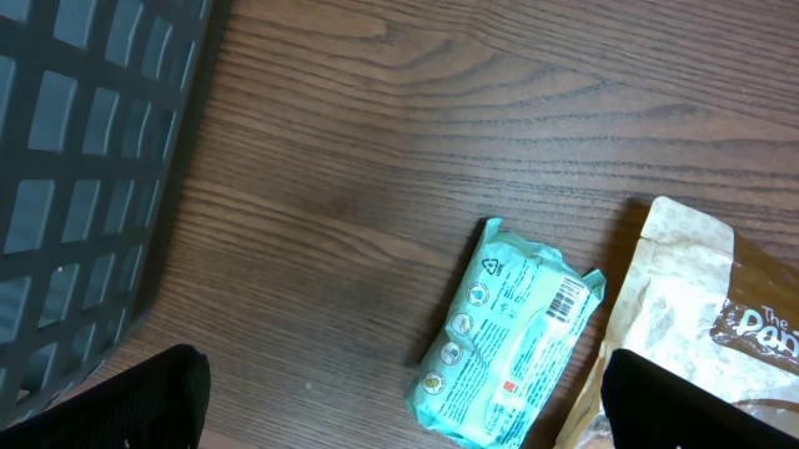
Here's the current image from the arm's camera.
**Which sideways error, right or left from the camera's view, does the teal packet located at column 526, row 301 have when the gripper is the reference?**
right

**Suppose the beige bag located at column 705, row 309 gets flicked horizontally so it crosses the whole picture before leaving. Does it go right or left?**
left

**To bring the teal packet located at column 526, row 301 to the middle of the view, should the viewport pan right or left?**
right

